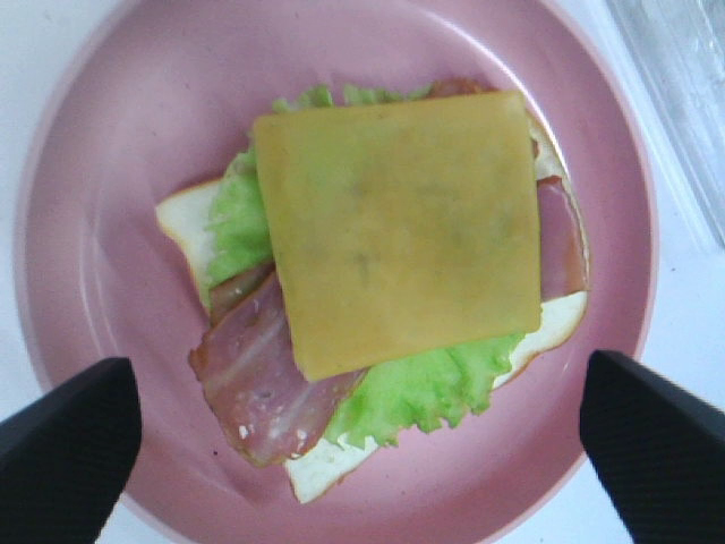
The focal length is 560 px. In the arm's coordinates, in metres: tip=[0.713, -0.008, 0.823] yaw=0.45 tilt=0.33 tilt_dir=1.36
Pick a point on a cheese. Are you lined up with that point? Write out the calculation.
Cheese: at (397, 228)
Going straight down, the gripper lands at: (322, 335)
Gap right in the image ≈ 0.023 m
Gap up in the image ≈ 0.032 m
Image right, in the arm's axes = (cos(yaw), sin(yaw)) = (cos(0.45), sin(0.45)) = (0.900, 0.435)
Image up, in the arm's axes = (-sin(yaw), cos(yaw)) = (-0.435, 0.900)
Move = gap right × image right + gap up × image up = 0.023 × (0.900, 0.435) + 0.032 × (-0.435, 0.900) = (0.007, 0.039) m
New position = tip + move = (0.713, -0.008) + (0.007, 0.039) = (0.720, 0.031) m
Distance to move = √(0.007² + 0.039²) = 0.040 m
Lined up (within 0.02 m)? 0.040 ≥ 0.02, so no
